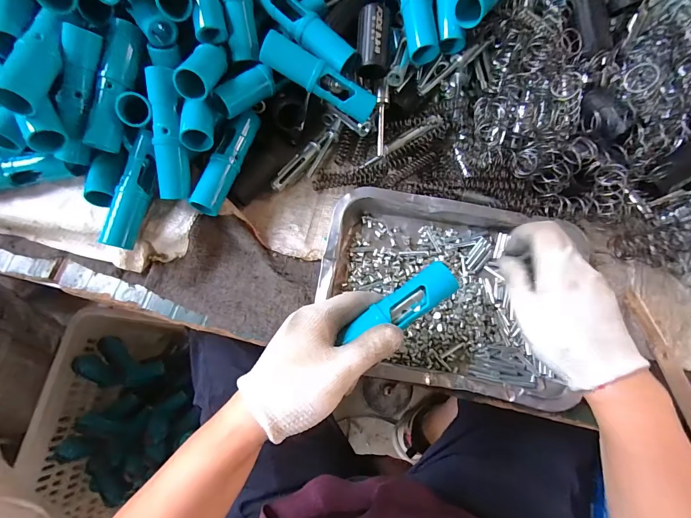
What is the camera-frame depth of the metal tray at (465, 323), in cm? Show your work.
Edges: (337, 202), (577, 404)
Real span across the view ≈ 31.0 cm
Span in pixels = √((577 − 337)² + (404 − 202)²) = 314 px
Focal length ≈ 340 px
Distance = focal length × real span ÷ span in pixels = 340 × 31.0 ÷ 314 = 33.6 cm
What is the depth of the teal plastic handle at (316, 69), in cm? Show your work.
Edges: (263, 42), (372, 111)
Real span across the view ≈ 12.9 cm
Span in pixels = √((372 − 263)² + (111 − 42)²) = 129 px
Distance = focal length × real span ÷ span in pixels = 340 × 12.9 ÷ 129 = 34.0 cm
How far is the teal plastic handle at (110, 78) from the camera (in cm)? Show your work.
Edges: (131, 22), (99, 150)
Real span across the view ≈ 12.6 cm
Span in pixels = √((131 − 99)² + (150 − 22)²) = 132 px
Distance = focal length × real span ÷ span in pixels = 340 × 12.6 ÷ 132 = 32.5 cm
